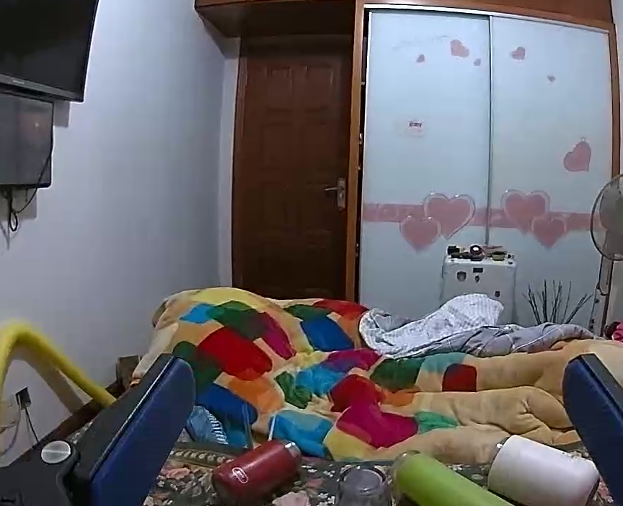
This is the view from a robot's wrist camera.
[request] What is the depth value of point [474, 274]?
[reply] 2.01 metres
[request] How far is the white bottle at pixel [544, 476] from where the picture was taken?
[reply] 0.43 metres
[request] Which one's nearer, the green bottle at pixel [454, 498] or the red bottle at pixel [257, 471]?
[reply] The green bottle
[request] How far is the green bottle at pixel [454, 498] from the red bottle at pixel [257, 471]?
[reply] 0.25 metres
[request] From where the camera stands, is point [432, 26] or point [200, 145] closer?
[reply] Point [432, 26]
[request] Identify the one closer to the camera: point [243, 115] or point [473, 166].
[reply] Point [473, 166]
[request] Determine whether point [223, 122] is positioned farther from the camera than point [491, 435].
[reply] Yes
